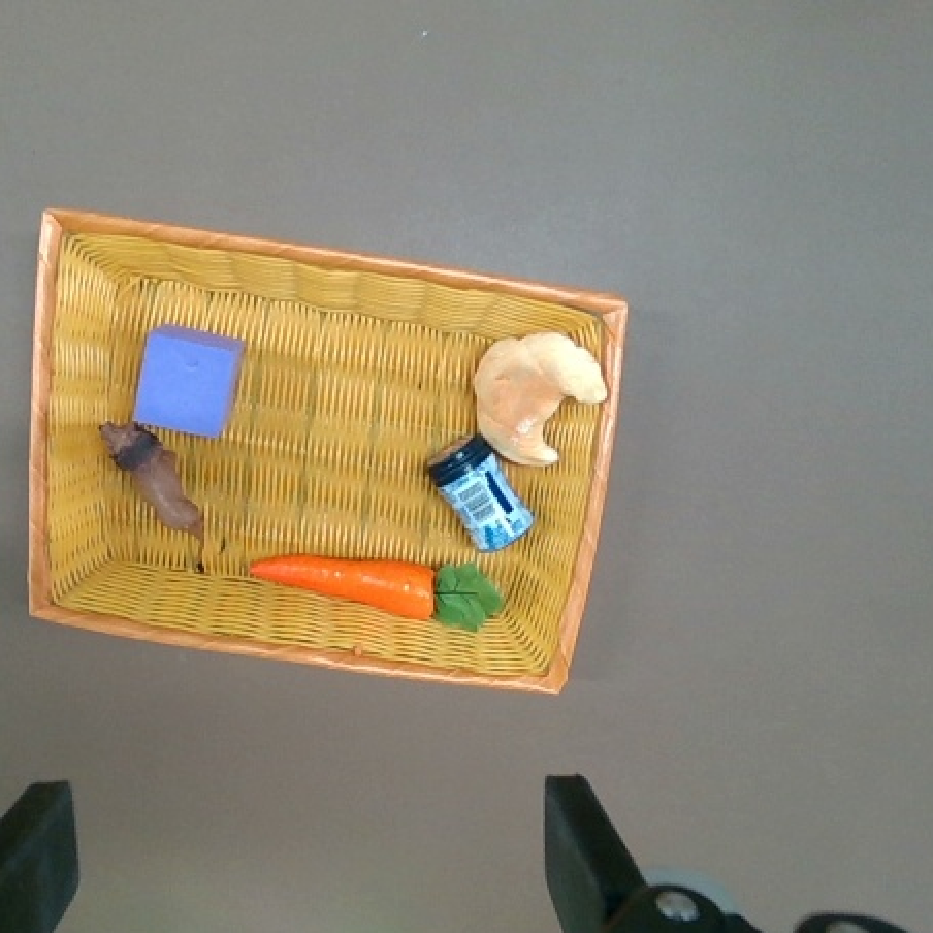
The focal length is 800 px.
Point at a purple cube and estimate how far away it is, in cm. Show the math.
Position in the image: (188, 366)
Edge pixels: (178, 431), (197, 331)
Span in the image = sqrt((197 - 178)^2 + (431 - 331)^2) = 102 px
True span: about 6.8 cm
Depth = focal length * true span / span in the image = 800 * 6.8 / 102 = 53.3 cm
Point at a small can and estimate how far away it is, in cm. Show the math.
Position in the image: (469, 475)
Edge pixels: (449, 445), (513, 542)
Span in the image = sqrt((513 - 449)^2 + (542 - 445)^2) = 116 px
True span: about 8.2 cm
Depth = focal length * true span / span in the image = 800 * 8.2 / 116 = 56.6 cm
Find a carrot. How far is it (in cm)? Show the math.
Position in the image: (459, 597)
Edge pixels: (271, 558), (502, 603)
Span in the image = sqrt((502 - 271)^2 + (603 - 558)^2) = 235 px
True span: about 17.6 cm
Depth = focal length * true span / span in the image = 800 * 17.6 / 235 = 59.9 cm
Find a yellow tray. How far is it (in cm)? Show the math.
Position in the image: (364, 345)
Edge pixels: (32, 414), (604, 500)
Span in the image = sqrt((604 - 32)^2 + (500 - 414)^2) = 578 px
True span: about 39.2 cm
Depth = focal length * true span / span in the image = 800 * 39.2 / 578 = 54.3 cm
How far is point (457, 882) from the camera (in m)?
0.666
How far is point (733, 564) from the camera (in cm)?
62.0
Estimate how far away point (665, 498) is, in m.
0.610
